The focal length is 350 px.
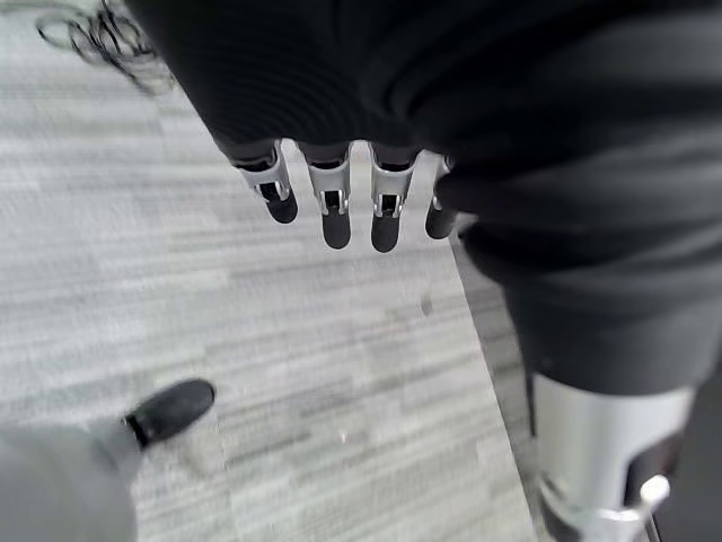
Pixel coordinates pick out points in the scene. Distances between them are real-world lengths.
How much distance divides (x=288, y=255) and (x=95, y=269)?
0.954ft

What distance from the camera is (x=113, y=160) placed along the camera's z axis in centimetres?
57.5

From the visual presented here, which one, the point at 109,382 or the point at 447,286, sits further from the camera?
the point at 447,286

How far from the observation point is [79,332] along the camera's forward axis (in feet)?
1.681

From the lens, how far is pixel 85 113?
1.882ft

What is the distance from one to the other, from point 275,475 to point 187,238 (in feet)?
1.350

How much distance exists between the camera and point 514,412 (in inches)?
30.02

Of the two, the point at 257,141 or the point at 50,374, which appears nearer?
the point at 257,141

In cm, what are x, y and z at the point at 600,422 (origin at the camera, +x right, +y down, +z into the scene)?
(4.4, 2.4, 6.7)

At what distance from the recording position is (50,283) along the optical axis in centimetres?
51.2

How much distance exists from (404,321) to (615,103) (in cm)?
66.7

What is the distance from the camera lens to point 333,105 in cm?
6.9

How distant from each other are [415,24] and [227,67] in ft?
0.116

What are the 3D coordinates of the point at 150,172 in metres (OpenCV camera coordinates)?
(-0.365, -0.206, 0.591)

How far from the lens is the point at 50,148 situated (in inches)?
21.56

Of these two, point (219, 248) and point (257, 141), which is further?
point (219, 248)

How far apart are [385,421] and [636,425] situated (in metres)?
0.613

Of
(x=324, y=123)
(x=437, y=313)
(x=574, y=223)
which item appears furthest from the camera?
(x=437, y=313)

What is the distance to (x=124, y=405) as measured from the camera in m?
0.512

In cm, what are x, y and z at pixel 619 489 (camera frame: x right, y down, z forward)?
(5.3, 4.1, 7.3)

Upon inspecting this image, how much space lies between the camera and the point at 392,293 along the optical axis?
2.309 ft

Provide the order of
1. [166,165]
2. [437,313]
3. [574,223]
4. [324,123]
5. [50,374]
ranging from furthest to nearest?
1. [437,313]
2. [166,165]
3. [50,374]
4. [324,123]
5. [574,223]

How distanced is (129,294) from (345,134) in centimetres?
59.3
